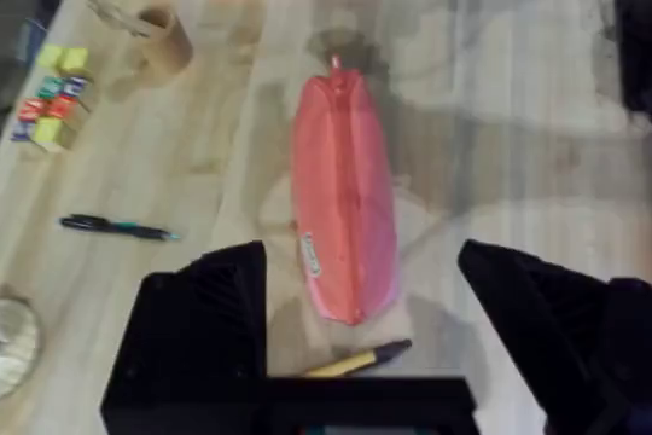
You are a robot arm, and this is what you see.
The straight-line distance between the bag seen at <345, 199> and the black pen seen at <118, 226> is 10.1 inches.
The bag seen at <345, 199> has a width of 3.4 inches.
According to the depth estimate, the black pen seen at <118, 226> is 18.7 inches from the camera.
